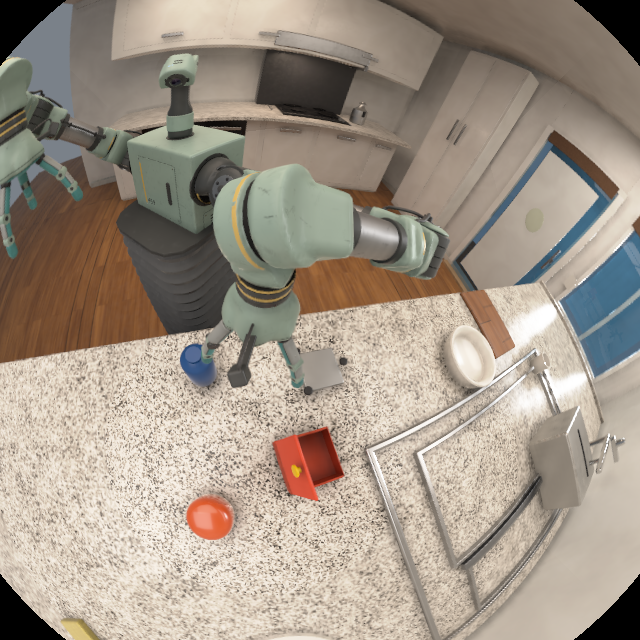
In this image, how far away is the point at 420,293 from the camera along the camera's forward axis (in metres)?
2.29

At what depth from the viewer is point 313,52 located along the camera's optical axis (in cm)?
136.3

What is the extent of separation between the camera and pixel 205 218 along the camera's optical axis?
1.663ft

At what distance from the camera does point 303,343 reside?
639 millimetres

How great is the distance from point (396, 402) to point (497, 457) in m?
0.46

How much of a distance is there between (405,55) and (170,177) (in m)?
3.08

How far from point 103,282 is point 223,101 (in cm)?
243.3

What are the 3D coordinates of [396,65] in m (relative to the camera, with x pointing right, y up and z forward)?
(0.845, 2.811, 1.572)

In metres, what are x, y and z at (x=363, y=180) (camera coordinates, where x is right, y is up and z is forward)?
(0.594, 1.904, 2.956)

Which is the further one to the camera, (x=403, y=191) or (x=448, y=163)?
(x=403, y=191)

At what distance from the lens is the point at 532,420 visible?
70.4 centimetres

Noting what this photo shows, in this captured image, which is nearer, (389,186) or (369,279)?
(369,279)

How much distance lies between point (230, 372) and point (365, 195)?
11.282ft

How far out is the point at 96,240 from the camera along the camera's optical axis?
63.94 inches

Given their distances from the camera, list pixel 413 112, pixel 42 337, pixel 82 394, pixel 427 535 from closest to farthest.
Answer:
pixel 82 394, pixel 427 535, pixel 42 337, pixel 413 112

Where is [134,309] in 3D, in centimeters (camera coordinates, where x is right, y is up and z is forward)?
(-135.9, 7.7, 144.8)

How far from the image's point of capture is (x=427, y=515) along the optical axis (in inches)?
18.11

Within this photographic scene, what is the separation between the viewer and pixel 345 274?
2.13 metres

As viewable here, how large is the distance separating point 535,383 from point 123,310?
2.56 metres

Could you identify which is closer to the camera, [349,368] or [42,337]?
[349,368]

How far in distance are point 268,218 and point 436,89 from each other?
153.40 inches

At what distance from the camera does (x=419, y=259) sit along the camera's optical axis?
270 millimetres

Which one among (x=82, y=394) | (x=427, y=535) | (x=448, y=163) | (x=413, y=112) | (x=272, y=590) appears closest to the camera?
(x=272, y=590)
